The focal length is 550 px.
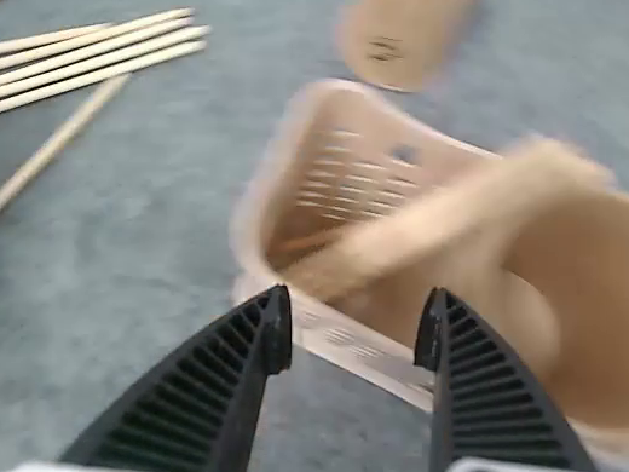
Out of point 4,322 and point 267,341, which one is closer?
point 267,341

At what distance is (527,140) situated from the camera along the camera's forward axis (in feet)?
1.25

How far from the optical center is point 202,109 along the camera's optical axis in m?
0.35

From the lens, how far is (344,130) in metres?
0.23

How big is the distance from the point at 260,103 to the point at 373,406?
199 millimetres

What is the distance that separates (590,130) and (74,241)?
0.35 meters

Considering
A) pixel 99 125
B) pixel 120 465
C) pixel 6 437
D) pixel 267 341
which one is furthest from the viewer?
pixel 99 125

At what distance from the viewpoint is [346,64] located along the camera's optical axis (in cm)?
36.9

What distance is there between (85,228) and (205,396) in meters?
0.25

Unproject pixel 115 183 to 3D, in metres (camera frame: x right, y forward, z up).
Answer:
(-0.119, 0.328, 0.031)

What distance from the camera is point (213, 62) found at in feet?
1.17

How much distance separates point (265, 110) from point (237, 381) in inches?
10.70

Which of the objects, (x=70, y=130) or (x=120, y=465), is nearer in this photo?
(x=120, y=465)

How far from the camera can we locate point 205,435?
3.54 inches

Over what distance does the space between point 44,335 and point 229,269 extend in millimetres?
105

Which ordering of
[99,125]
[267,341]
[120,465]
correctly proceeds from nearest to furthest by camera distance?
[120,465], [267,341], [99,125]

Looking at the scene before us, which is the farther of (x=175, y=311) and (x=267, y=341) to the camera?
(x=175, y=311)

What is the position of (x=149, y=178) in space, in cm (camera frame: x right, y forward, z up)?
(-10.0, 33.2, 3.5)

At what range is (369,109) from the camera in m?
0.21

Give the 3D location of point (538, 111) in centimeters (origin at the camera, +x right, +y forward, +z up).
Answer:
(16.0, 38.7, 8.8)

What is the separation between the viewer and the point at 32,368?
0.977 ft

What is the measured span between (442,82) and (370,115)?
0.613 ft

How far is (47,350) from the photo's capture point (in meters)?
0.30
